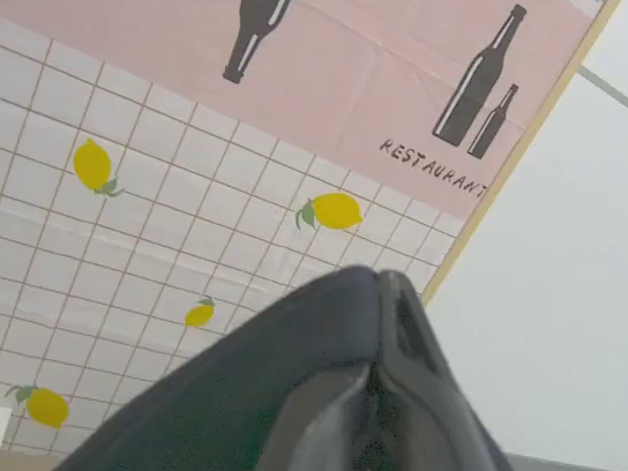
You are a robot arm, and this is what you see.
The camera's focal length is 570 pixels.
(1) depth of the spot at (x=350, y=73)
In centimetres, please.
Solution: 65.9 centimetres.
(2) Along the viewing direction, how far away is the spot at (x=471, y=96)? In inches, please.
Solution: 27.8 inches.
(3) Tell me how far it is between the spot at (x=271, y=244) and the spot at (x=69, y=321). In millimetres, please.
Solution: 268 millimetres.
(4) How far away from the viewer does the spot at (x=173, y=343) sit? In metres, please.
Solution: 0.771 metres.
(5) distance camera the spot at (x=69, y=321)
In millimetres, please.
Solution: 723 millimetres.
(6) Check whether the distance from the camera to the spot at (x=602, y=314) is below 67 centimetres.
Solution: No.
